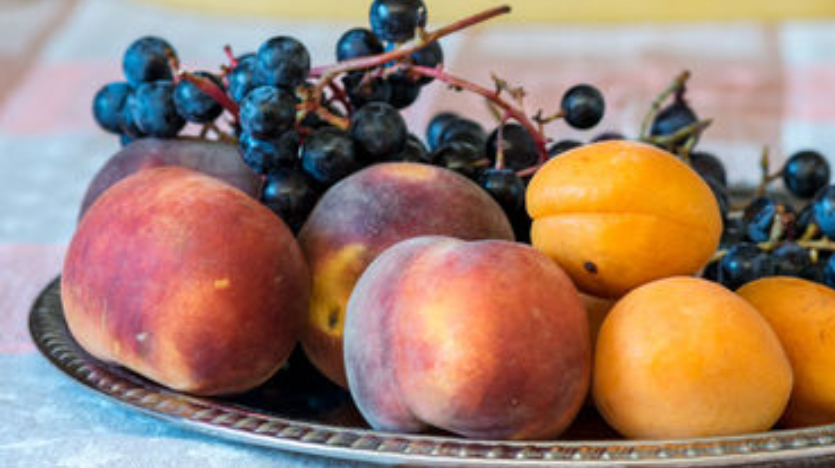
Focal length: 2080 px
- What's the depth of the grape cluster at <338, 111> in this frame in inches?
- About 25.9 inches from the camera.
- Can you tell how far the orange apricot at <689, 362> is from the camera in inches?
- It's about 22.1 inches away.
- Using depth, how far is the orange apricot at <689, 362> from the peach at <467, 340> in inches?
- Roughly 2.4 inches in a straight line.
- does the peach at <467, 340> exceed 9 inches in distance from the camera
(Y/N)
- Y
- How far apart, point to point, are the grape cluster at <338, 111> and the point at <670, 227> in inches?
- Approximately 4.8 inches.
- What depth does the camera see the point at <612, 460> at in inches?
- About 21.7 inches from the camera.
